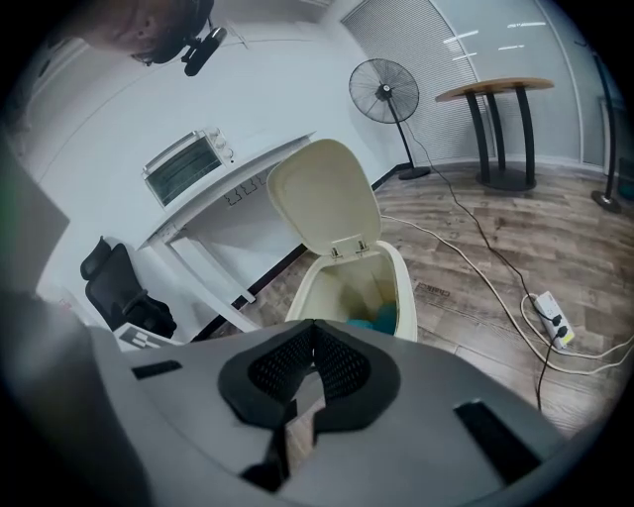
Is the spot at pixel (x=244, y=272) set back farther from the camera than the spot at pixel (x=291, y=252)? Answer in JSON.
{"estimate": false}

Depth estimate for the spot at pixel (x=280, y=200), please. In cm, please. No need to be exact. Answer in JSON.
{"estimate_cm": 30}

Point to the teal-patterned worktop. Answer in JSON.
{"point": null}

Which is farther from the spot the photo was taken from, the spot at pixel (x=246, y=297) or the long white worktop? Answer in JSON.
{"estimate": "spot at pixel (x=246, y=297)"}

